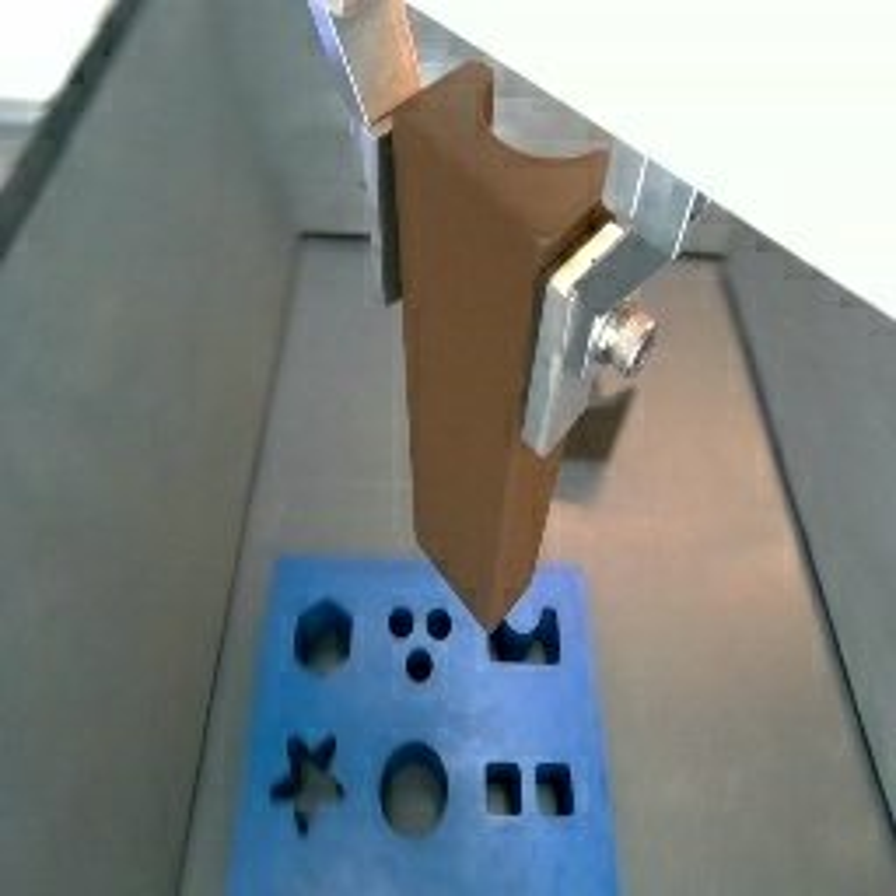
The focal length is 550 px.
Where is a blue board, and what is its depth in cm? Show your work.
Pixel: (372, 670)
Edge pixels: (253, 726), (600, 726)
Apparent size = 600 - 253 = 347 px
Actual size ≈ 22.6 cm
Distance = focal length * actual size / apparent size = 550 * 22.6 / 347 = 35.8 cm
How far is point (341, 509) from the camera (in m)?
0.48
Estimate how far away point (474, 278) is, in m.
0.13
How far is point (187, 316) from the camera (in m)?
0.47
